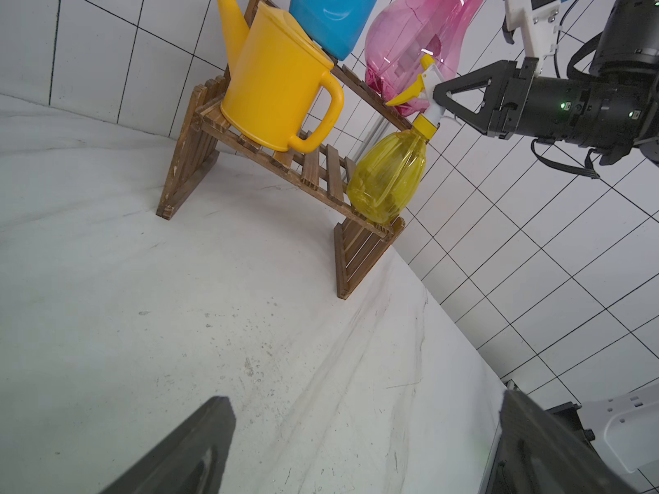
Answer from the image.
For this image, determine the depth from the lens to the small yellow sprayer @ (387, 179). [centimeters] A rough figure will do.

About 35 centimeters.

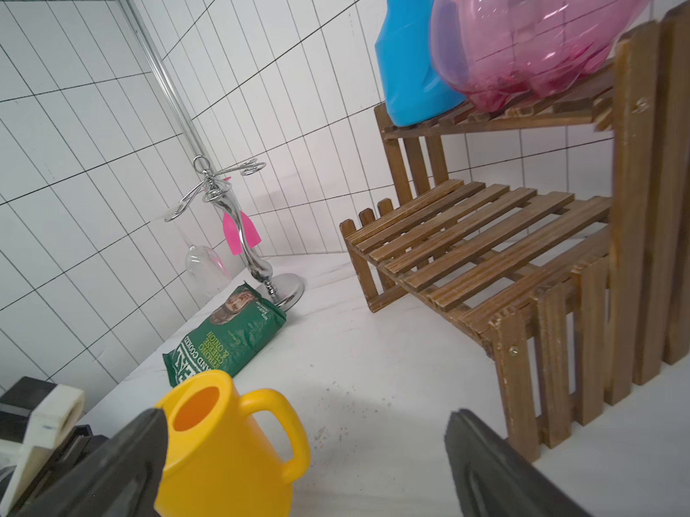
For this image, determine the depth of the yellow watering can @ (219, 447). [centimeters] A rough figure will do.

About 20 centimeters.

